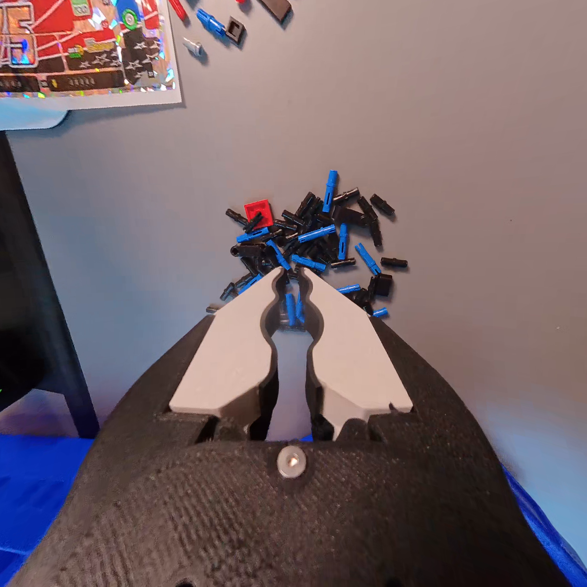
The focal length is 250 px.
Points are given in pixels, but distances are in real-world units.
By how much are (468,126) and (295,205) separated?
0.101 meters

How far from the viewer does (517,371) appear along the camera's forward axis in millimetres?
180

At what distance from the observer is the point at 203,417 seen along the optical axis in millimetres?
62

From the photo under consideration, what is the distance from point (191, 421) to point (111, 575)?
2.6cm

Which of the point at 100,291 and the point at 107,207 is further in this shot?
the point at 100,291

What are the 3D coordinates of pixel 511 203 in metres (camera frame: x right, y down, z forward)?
(0.124, -0.052, 0.140)

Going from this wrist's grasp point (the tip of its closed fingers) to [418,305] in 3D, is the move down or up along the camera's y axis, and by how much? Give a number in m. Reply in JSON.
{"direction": "down", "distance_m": 0.023}

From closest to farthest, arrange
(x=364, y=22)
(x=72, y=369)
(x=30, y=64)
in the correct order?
(x=364, y=22) < (x=30, y=64) < (x=72, y=369)

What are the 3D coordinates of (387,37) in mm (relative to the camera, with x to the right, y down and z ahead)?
(46, -127, 122)

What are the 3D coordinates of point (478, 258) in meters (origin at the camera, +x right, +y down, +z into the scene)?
(0.116, -0.022, 0.155)

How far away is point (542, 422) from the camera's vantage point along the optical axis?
19.3 centimetres

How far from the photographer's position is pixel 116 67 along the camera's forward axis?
141mm

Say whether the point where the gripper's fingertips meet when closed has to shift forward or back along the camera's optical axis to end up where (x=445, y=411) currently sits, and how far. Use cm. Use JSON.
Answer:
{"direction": "back", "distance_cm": 8.9}

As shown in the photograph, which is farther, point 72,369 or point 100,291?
point 72,369

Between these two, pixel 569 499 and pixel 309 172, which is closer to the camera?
pixel 309 172

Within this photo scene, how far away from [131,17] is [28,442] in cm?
44.3

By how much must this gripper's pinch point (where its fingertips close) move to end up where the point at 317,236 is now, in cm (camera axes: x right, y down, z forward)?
(1.5, -2.2, 0.3)

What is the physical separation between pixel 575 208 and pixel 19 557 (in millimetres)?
721

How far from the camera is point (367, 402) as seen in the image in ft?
0.215

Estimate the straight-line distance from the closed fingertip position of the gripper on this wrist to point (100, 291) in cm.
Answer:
17.5

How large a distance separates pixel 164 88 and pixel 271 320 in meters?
0.152

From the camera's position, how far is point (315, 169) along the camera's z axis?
150 mm

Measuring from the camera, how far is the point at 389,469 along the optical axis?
0.049m

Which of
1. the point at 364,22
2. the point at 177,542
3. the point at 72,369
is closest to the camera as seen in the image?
the point at 177,542

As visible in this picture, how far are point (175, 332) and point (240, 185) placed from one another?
0.137 meters

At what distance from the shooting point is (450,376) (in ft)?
0.624

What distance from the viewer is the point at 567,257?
0.147 meters
